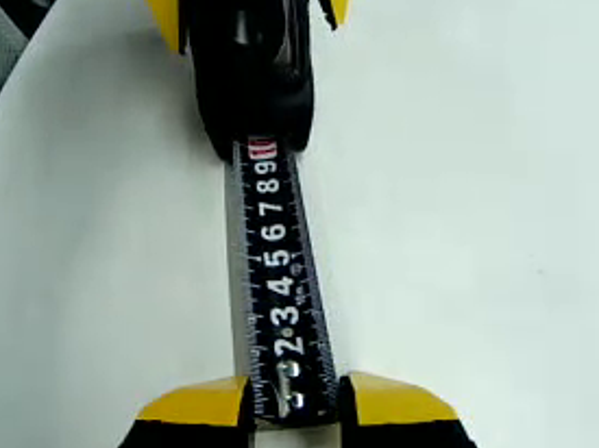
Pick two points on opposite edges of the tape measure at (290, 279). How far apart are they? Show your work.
Real span ≈ 2.1 cm
Edges: (247, 285), (316, 277)
Span in pixels = sqrt((316 - 247)^2 + (285 - 277)^2) = 69 px
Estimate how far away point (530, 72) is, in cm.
22.3
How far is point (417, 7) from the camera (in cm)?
26.9
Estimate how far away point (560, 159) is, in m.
0.18
